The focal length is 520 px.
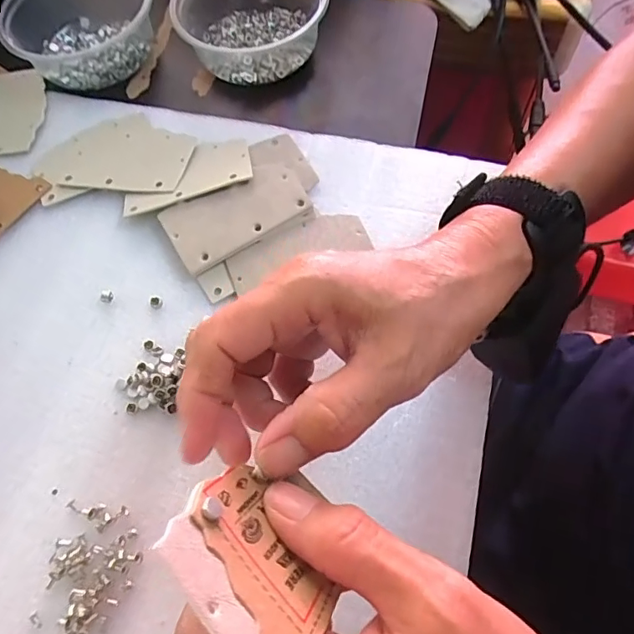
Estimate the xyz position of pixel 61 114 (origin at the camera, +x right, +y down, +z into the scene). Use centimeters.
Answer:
(-18.9, -15.0, 38.1)

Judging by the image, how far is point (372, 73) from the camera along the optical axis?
0.397 metres

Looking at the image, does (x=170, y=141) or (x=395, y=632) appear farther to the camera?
(x=170, y=141)

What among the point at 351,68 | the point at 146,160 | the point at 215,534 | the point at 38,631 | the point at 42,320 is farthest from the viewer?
the point at 351,68

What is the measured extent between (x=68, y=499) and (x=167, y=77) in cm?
32.3

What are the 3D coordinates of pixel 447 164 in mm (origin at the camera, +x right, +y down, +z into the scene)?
(85, -100, 337)

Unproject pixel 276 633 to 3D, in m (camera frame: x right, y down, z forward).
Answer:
(-0.011, 0.086, 0.140)

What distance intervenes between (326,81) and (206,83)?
0.093 metres

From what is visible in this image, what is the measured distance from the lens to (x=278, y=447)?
0.574 ft

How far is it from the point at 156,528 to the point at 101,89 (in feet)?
1.045

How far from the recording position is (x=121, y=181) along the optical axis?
1.115 ft

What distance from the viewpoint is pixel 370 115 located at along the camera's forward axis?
1.230 feet

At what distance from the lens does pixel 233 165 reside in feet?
1.096

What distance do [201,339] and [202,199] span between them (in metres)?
0.163

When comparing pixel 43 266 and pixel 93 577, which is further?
pixel 43 266

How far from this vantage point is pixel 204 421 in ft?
0.603

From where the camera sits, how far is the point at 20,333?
1.009 ft

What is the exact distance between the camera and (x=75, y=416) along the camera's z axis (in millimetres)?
282

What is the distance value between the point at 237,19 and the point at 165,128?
12.1cm

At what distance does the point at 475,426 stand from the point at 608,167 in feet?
0.455

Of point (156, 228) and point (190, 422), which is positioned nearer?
point (190, 422)

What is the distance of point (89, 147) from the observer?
1.181ft

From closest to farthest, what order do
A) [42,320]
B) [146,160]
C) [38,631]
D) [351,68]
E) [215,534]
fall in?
[215,534] → [38,631] → [42,320] → [146,160] → [351,68]
